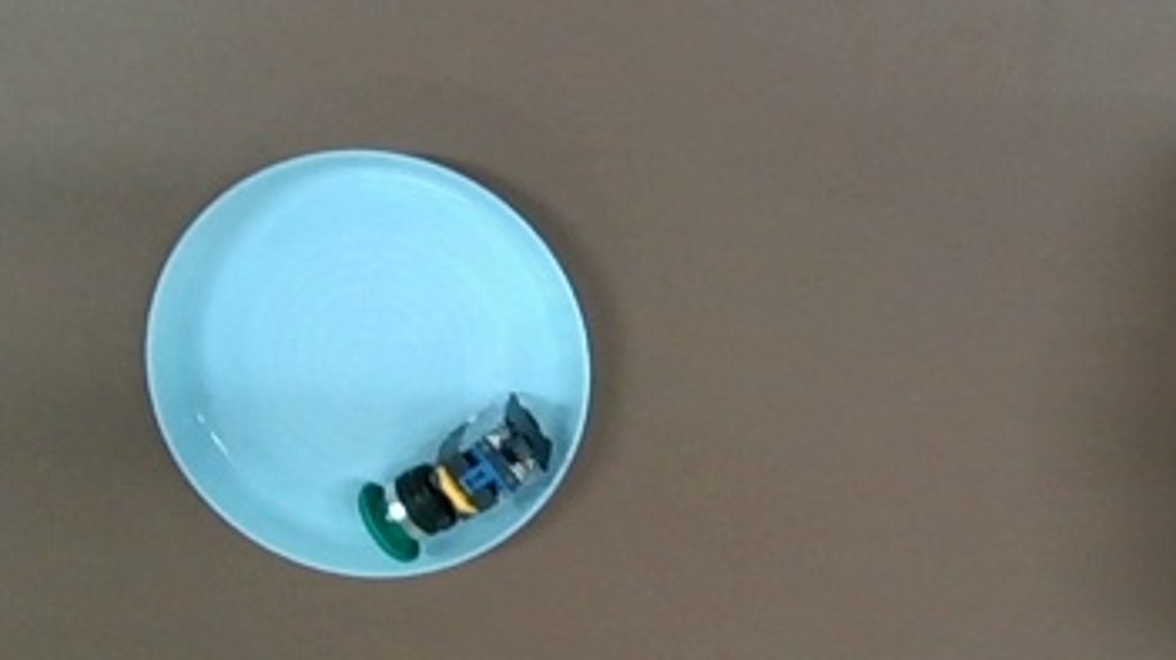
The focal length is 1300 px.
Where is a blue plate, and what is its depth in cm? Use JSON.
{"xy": [313, 340], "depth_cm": 55.4}
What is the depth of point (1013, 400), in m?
0.564
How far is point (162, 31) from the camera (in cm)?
52.7
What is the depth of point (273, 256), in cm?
54.5
